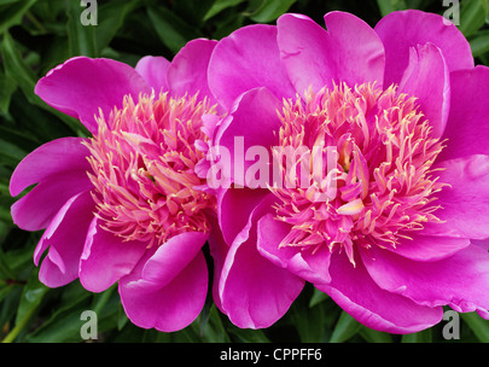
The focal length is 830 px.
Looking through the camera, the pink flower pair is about 36cm away.
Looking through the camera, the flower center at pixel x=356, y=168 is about 36cm away.
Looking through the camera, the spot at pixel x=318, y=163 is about 36cm away.
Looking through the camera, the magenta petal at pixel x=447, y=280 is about 37cm away.
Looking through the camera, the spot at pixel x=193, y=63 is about 40cm away.
